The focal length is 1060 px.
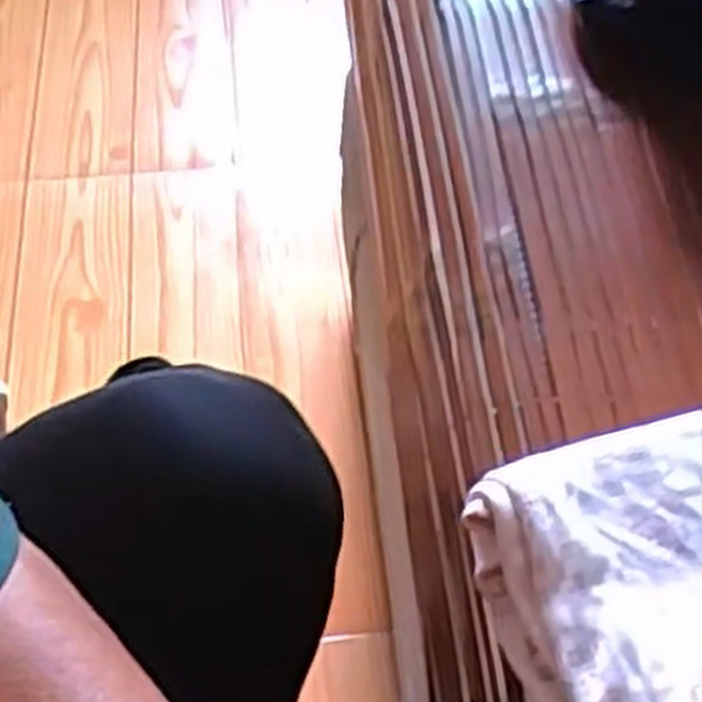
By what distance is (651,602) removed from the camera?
34.7 centimetres

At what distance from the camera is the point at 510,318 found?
17.72 inches

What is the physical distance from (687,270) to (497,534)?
0.596 feet

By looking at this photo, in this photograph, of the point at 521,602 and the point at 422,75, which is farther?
the point at 422,75

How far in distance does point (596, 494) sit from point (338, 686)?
0.507m

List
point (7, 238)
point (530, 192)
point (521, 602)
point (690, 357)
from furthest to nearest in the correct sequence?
point (7, 238), point (530, 192), point (690, 357), point (521, 602)

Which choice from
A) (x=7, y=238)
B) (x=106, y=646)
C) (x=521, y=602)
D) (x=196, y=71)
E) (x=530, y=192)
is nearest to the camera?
(x=106, y=646)

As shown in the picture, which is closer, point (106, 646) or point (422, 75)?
point (106, 646)

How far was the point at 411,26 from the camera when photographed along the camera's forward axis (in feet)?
1.879

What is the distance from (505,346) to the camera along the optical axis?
0.444m

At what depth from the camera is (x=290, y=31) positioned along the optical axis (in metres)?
1.412

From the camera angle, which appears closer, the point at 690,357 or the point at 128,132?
the point at 690,357

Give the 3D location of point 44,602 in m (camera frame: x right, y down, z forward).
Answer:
(-0.084, 0.069, 0.300)

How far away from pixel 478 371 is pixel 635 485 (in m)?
0.098

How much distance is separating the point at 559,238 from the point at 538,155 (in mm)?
55

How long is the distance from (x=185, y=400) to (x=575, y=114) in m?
0.251

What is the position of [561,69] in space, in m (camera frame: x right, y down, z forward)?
(0.108, -0.145, 0.536)

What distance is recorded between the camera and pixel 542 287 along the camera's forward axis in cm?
46.1

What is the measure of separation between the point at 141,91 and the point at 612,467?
93.7 cm

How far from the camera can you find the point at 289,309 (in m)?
0.996

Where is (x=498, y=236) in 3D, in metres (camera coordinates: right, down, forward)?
(0.066, -0.051, 0.474)

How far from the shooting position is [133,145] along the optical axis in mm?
1128

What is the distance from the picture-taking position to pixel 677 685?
0.329 meters
